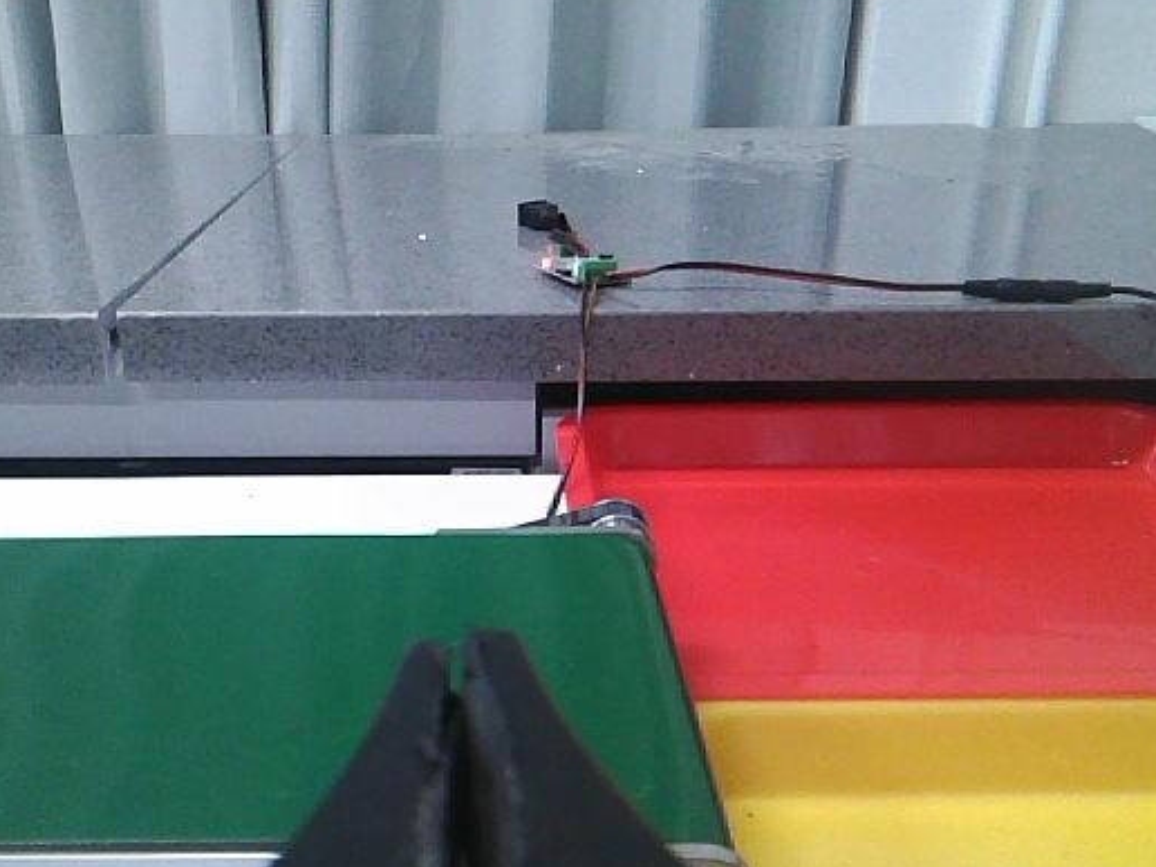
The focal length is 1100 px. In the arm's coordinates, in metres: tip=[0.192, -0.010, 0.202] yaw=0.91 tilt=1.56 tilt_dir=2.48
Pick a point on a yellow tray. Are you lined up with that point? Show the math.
Yellow tray: at (928, 841)
Spot straight below the gripper: below the image
Gap right in the image: about 0.143 m
Gap up in the image: about 0.184 m
Image right, in the arm's axes = (cos(yaw), sin(yaw)) = (cos(0.91), sin(0.91)) = (0.614, 0.790)
Image up, in the arm's axes = (-sin(yaw), cos(yaw)) = (-0.790, 0.614)
Move = gap right * image right + gap up * image up = 0.143 * (0.614, 0.790) + 0.184 * (-0.790, 0.614) = (-0.058, 0.226) m
Target = tip + move = (0.192, -0.010) + (-0.058, 0.226) = (0.134, 0.216) m
Distance to move = sqrt((-0.058)^2 + 0.226^2) = 0.233 m
Lined up (within 0.02 m)? 0.233 >= 0.02, so no
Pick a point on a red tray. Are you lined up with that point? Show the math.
Red tray: at (856, 549)
Spot straight below the gripper: below the image
Gap right in the image: about 0.181 m
Gap up in the image: about 0.368 m
Image right, in the arm's axes = (cos(yaw), sin(yaw)) = (cos(0.91), sin(0.91)) = (0.614, 0.790)
Image up, in the arm's axes = (-sin(yaw), cos(yaw)) = (-0.790, 0.614)
Move = gap right * image right + gap up * image up = 0.181 * (0.614, 0.790) + 0.368 * (-0.790, 0.614) = (-0.180, 0.369) m
Target = tip + move = (0.192, -0.010) + (-0.180, 0.369) = (0.012, 0.359) m
Distance to move = sqrt((-0.180)^2 + 0.369^2) = 0.411 m
Lined up (within 0.02 m)? 0.411 >= 0.02, so no
